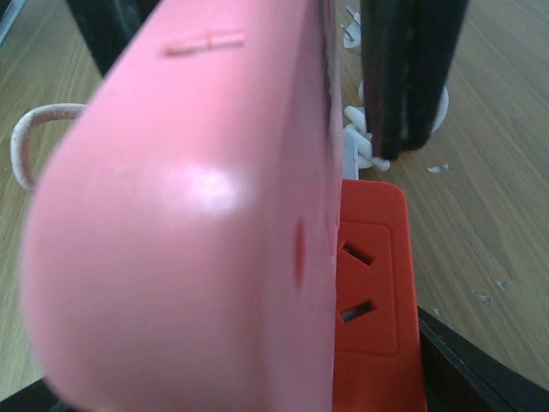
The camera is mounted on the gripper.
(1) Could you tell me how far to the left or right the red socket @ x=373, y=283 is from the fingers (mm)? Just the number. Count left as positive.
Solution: -22
